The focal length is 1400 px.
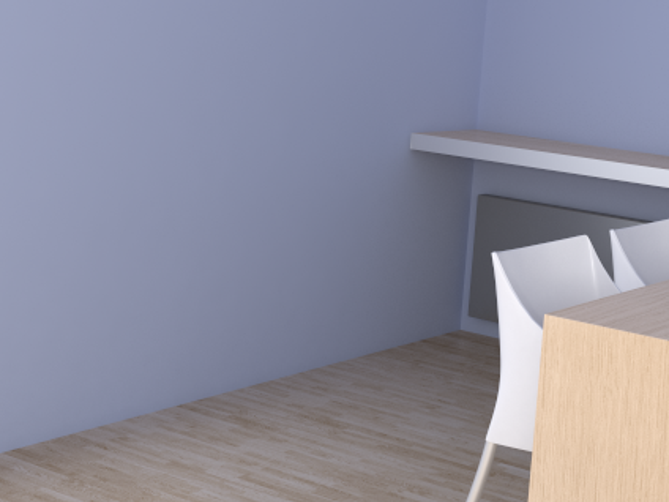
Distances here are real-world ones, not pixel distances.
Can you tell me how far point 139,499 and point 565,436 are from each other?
1.34 metres

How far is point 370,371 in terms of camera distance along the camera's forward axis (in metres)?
5.12

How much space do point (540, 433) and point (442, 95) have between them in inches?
108

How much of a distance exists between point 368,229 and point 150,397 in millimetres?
1142

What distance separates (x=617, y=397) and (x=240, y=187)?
2114 mm

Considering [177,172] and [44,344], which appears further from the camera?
[177,172]

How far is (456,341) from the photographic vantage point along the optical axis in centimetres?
564

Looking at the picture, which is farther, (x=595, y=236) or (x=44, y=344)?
(x=595, y=236)

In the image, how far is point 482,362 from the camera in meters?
5.34

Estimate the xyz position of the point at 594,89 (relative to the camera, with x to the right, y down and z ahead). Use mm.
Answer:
(1005, -626, 5343)

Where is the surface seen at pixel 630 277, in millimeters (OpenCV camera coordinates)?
(760, 69, 3558)

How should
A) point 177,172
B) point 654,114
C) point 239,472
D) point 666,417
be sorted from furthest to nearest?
point 654,114, point 177,172, point 239,472, point 666,417

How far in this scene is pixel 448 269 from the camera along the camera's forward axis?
18.7 feet

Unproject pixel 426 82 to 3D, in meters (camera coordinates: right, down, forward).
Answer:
(0.35, -0.65, 5.38)

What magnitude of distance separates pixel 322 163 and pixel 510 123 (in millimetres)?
1003

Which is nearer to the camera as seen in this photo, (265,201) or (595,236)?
(265,201)

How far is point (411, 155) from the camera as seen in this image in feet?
17.6

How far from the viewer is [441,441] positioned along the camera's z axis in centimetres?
436

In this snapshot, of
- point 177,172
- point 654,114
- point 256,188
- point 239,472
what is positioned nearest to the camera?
point 239,472

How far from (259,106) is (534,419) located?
190cm

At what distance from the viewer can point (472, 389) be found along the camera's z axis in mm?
4964

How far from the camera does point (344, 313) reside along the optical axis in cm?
521

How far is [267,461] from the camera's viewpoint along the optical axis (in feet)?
13.5
